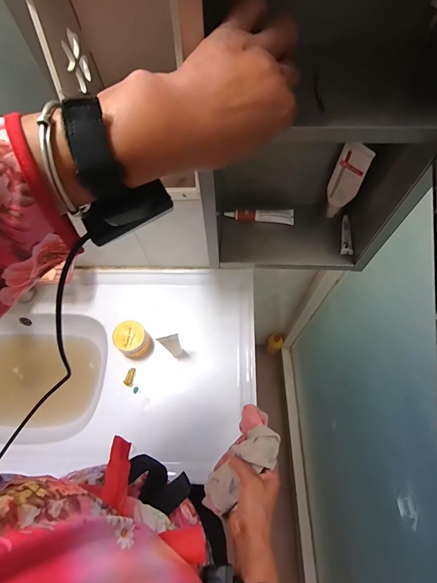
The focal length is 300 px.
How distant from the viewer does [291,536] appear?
107.4 cm

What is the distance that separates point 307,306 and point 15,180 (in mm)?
813

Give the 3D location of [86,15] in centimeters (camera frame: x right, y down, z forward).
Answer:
(-14.1, -29.4, 32.3)

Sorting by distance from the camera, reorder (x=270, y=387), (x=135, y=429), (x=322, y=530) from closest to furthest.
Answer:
(x=135, y=429) → (x=322, y=530) → (x=270, y=387)

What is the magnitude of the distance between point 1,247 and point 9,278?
0.03 m

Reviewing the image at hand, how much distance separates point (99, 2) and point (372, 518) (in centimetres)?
89.8

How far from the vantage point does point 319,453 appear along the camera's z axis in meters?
0.99

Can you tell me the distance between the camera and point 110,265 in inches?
29.60

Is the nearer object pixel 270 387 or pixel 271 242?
pixel 271 242

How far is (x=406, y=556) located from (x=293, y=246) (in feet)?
1.71

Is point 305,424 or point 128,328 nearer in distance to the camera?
point 128,328

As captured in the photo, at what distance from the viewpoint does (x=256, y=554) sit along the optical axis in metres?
0.36

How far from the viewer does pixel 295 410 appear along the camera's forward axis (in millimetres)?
1166

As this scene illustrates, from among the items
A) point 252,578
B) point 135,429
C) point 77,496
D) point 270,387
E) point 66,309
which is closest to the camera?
point 77,496

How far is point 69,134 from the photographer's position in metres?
0.17

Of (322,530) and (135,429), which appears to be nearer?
(135,429)

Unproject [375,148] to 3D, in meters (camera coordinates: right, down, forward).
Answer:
(0.208, -0.190, 0.402)

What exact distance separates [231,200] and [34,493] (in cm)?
45.0

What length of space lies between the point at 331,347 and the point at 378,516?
385mm

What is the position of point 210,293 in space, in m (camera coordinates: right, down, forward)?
(-0.020, 0.006, 0.750)

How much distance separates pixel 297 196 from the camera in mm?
505

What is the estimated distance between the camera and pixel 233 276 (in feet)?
2.47

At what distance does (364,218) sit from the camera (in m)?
0.49
